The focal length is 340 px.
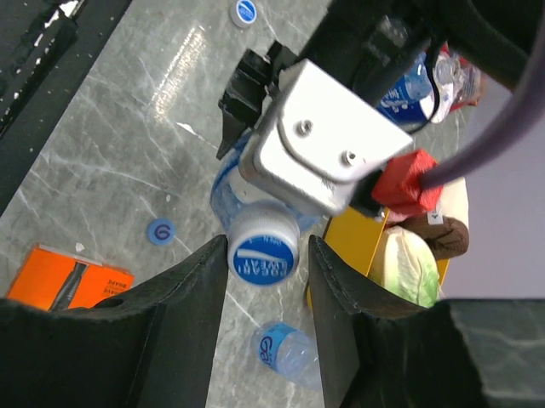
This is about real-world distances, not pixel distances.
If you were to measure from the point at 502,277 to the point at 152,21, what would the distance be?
2.326ft

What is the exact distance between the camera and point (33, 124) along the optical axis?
322 mm

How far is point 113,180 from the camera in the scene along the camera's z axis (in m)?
0.363

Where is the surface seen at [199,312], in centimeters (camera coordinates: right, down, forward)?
(-2.3, 3.3, 9.9)

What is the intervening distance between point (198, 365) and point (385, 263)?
0.415 metres

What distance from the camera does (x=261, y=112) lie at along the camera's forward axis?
181mm

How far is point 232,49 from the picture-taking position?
42.7cm

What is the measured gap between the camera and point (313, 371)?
0.424 meters

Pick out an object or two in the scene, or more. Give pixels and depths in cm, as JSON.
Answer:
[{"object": "loose blue cap", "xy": [160, 232], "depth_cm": 39.7}]

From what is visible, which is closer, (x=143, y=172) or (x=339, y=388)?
(x=339, y=388)

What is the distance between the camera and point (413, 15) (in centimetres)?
15.7

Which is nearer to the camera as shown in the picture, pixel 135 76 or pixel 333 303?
pixel 333 303

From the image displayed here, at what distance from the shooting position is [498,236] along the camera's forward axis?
2.177 ft

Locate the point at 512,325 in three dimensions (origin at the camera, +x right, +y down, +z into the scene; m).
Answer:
(0.023, 0.012, 0.032)

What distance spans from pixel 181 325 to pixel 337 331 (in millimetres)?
38

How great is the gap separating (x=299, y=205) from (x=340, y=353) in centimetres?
6.9

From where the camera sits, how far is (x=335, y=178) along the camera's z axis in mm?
119

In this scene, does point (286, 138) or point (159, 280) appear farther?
point (286, 138)
